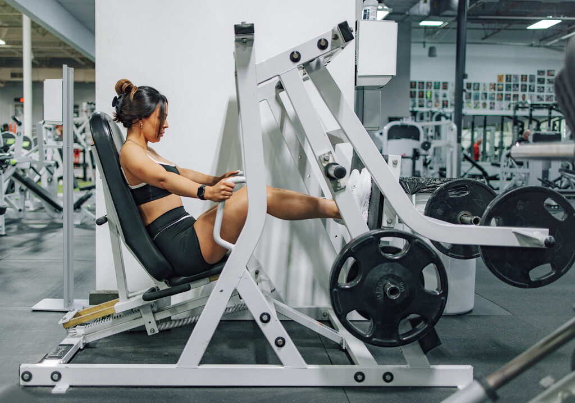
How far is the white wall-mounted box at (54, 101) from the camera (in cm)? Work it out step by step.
Endpoints: (53, 79), (53, 123)
Actual size ≈ 25.2 cm
Size in pixels = 123 − 79 = 44 px
Focal length ≈ 400 px
Distance from the camera = focal length × actual size / size in pixels = 400 × 25.2 / 44 = 229.1 cm
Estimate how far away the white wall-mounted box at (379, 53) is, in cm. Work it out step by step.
Endpoints: (377, 20), (375, 87)
Actual size ≈ 35.2 cm
Size in pixels = √((377 − 375)² + (87 − 20)²) = 67 px
Distance from the camera = focal length × actual size / size in pixels = 400 × 35.2 / 67 = 210.1 cm
